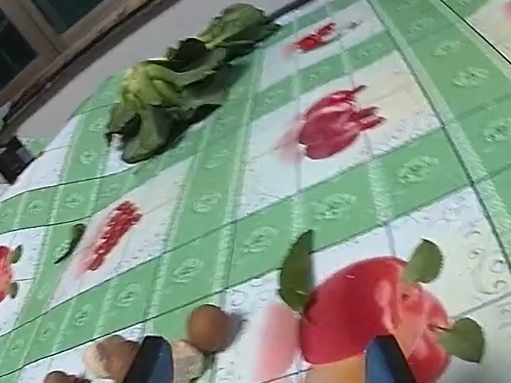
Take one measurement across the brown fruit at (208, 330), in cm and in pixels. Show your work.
Physical span: about 2.4 cm
Endpoints: (208, 304), (208, 353)
Span in the image = 353 - 304 = 49 px
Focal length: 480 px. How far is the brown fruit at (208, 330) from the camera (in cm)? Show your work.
Distance from the camera = focal length * physical span / span in the image = 480 * 2.4 / 49 = 23.5 cm
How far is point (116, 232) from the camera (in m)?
0.401
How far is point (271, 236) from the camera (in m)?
0.270
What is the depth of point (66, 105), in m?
1.377
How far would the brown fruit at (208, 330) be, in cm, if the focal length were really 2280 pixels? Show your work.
Distance from the camera = focal length * physical span / span in the image = 2280 * 2.4 / 49 = 111.7 cm
